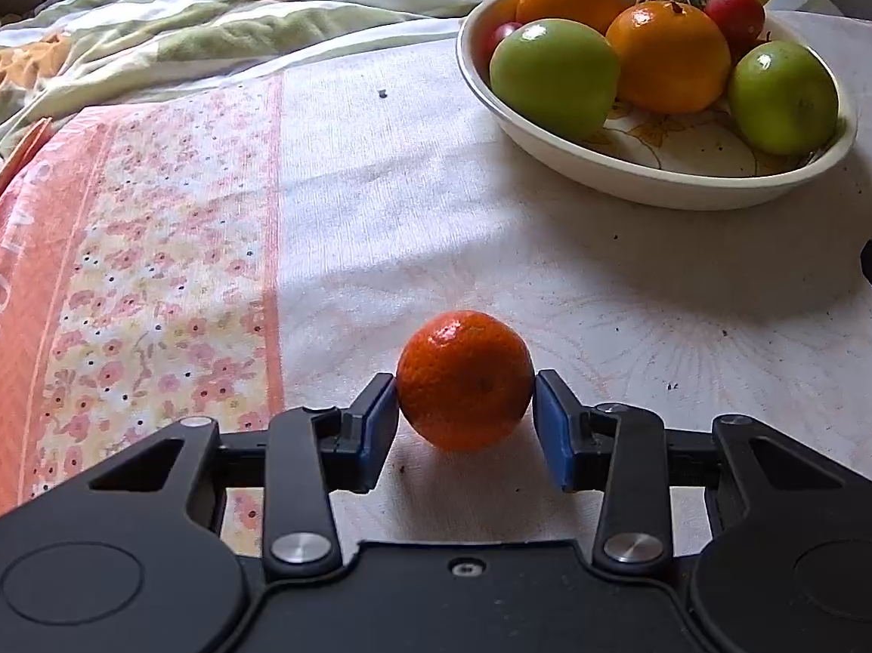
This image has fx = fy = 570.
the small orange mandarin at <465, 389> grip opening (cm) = 3.6
